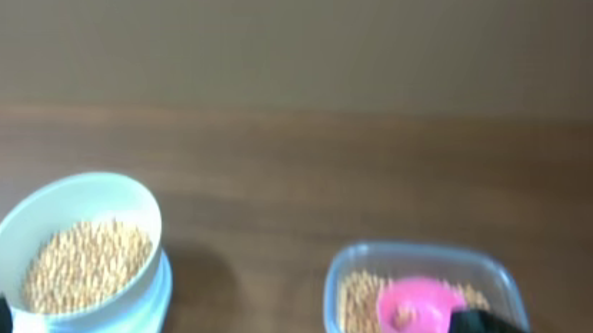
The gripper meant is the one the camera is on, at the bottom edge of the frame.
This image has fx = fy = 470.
TCP to the pink scoop located at [417, 302] along tool axis: 26 centimeters
the pink scoop located at [417, 302] left/right of gripper: right
fingertip distance (the white bowl located at [90, 196]): 44 centimeters
